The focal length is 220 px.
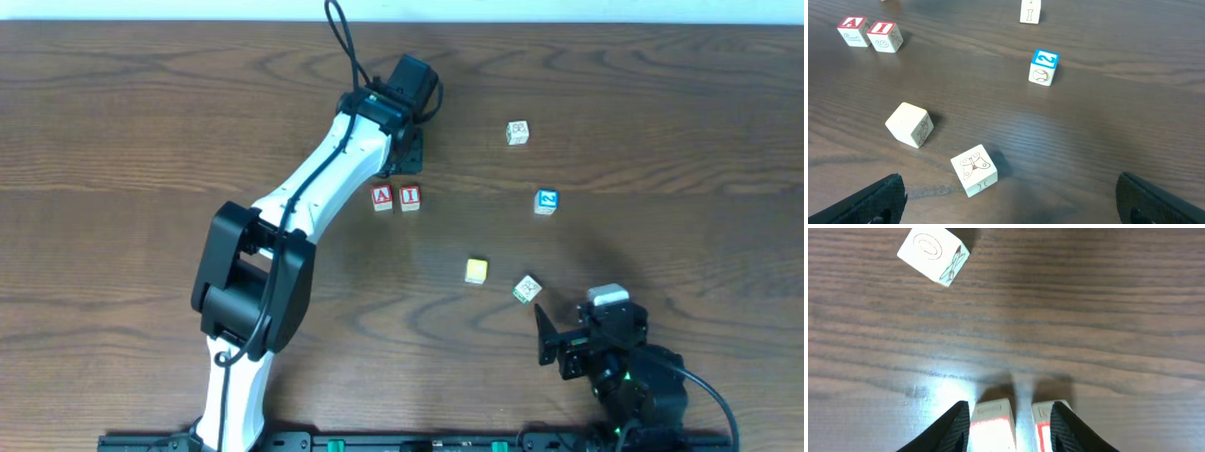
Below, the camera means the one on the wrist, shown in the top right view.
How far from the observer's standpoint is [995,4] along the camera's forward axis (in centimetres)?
38.9

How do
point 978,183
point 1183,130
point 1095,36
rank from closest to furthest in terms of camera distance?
1. point 978,183
2. point 1183,130
3. point 1095,36

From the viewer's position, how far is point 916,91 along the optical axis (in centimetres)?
26.6

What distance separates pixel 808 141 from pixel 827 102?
0.050 meters

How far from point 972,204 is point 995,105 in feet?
0.364

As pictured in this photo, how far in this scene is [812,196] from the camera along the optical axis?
19.3 cm

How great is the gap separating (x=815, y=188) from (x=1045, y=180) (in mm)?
210

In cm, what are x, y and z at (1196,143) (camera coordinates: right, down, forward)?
(20.6, 3.4, 23.4)

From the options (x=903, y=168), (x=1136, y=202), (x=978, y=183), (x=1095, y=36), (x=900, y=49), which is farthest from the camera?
(x=1095, y=36)

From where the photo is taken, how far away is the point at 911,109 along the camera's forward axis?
8.32 inches

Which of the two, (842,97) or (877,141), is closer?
(877,141)

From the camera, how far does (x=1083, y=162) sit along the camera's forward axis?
21.9cm

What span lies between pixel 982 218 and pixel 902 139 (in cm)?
10.8

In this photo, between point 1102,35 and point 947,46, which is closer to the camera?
point 947,46

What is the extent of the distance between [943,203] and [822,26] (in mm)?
349

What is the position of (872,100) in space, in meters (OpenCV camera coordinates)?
(-0.158, -0.014, 0.256)

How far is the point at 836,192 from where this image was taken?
195mm

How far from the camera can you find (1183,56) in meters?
0.317

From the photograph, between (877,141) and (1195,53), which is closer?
(877,141)

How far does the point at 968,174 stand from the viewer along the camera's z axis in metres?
0.180

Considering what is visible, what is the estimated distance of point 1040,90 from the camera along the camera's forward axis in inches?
10.70

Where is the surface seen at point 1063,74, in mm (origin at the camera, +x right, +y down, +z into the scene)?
(77, -49, 289)

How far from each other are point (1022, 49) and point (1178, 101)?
0.212 metres
